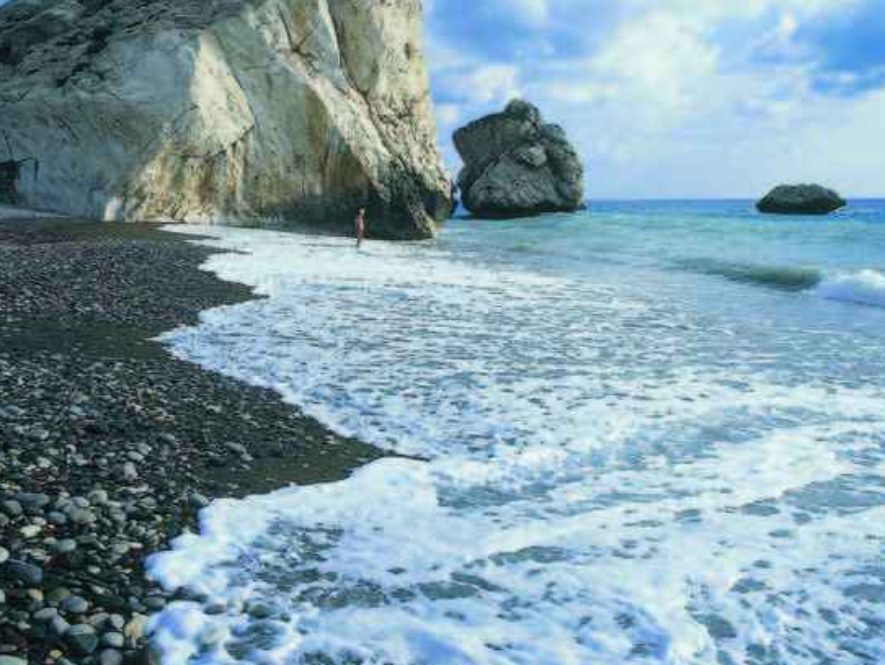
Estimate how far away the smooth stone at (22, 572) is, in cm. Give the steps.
Edge pixels: (6, 569), (42, 577)
True size ≈ 17.2 cm
Size in the image = √((42 − 6)² + (577 − 569)²) = 37 px
Focal length ≈ 670 px
Depth = focal length × true size / size in the image = 670 × 17.2 / 37 = 311.5 cm
